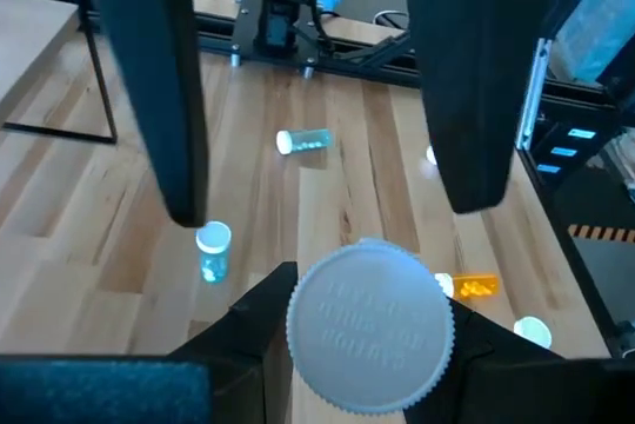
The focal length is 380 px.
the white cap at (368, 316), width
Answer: 27 millimeters
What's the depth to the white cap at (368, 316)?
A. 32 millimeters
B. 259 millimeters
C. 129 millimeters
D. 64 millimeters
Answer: D. 64 millimeters
